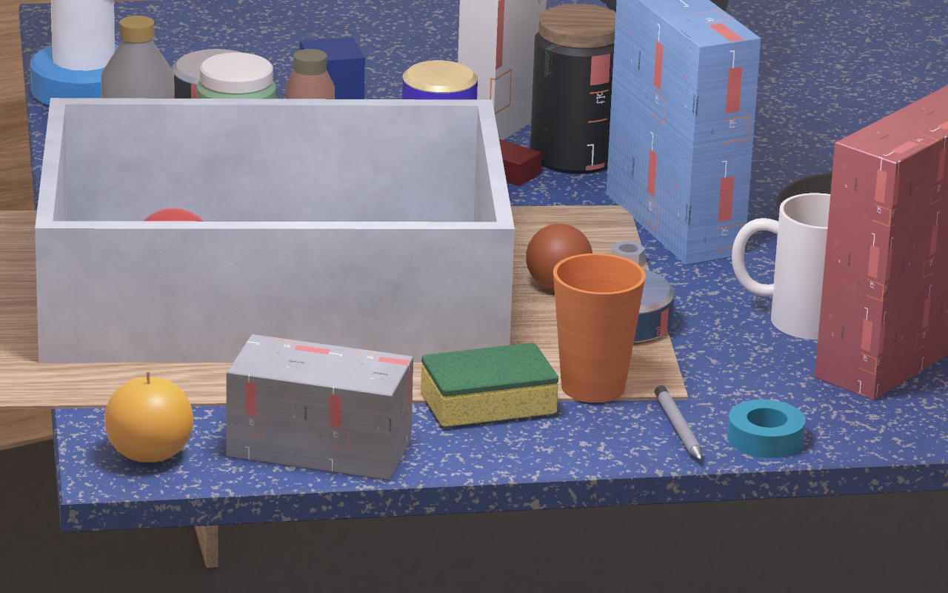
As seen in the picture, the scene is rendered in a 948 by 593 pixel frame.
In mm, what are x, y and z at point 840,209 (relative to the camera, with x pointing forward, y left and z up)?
(2697, -290, 69)

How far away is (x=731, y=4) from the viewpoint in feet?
11.492

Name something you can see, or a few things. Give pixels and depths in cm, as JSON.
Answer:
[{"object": "ball", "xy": [553, 250], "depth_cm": 285.9}, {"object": "box", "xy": [319, 406], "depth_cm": 258.4}]

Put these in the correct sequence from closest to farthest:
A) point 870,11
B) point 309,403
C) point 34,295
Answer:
1. point 309,403
2. point 34,295
3. point 870,11

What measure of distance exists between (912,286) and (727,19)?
324 mm

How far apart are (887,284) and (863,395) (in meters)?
0.102

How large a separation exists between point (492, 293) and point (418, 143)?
0.252 metres

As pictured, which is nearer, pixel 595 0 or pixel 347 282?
pixel 347 282

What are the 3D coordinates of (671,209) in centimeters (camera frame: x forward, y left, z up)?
(295.8, -17.1, 7.6)

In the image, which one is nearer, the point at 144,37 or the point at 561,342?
the point at 561,342

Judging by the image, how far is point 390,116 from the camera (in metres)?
2.937

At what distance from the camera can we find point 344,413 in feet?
8.470

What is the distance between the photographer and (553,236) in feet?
9.396

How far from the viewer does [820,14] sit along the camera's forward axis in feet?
11.440

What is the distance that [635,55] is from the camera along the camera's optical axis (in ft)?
9.763

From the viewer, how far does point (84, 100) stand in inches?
115.02

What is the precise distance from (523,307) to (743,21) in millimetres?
706

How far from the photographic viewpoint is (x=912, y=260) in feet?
8.908
